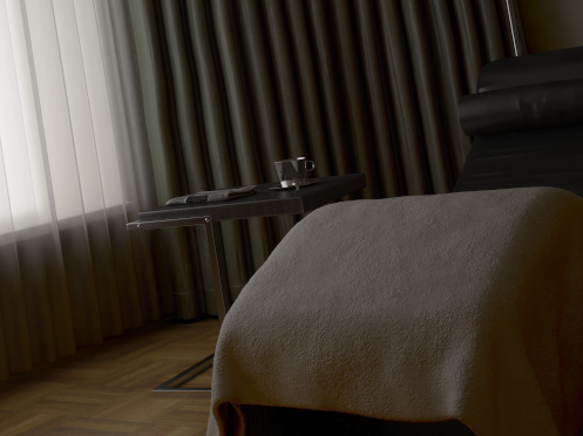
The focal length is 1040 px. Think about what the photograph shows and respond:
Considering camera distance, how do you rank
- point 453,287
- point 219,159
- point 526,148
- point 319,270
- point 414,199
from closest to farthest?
point 453,287 < point 319,270 < point 414,199 < point 526,148 < point 219,159

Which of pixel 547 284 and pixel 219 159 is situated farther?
pixel 219 159

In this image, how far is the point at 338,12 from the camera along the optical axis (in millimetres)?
4034

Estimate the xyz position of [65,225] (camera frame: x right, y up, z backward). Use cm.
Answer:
(-79, -3, -361)

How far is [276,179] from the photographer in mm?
3960

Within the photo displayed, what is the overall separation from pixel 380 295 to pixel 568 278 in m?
0.40

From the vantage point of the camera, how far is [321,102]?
4.07 metres

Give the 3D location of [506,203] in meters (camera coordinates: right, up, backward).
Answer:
(0.44, 0.04, -2.23)

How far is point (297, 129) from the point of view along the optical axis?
3.97 metres

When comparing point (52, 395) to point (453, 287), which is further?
point (52, 395)

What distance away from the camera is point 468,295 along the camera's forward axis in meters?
1.98

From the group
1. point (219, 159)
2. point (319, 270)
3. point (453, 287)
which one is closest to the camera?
point (453, 287)

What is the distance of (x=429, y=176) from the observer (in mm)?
4216

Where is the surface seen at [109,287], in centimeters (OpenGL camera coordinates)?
(-65, -25, -374)

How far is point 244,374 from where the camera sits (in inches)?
86.0

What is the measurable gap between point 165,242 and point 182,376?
3.04 ft

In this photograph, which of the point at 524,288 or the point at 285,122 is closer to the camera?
the point at 524,288

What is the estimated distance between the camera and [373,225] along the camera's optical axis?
2335 millimetres

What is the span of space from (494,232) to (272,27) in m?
2.00

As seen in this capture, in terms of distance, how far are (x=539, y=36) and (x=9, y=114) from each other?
2208mm

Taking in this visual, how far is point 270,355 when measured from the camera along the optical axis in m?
2.15

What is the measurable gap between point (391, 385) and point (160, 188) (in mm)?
2106

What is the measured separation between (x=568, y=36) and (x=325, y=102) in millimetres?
1050
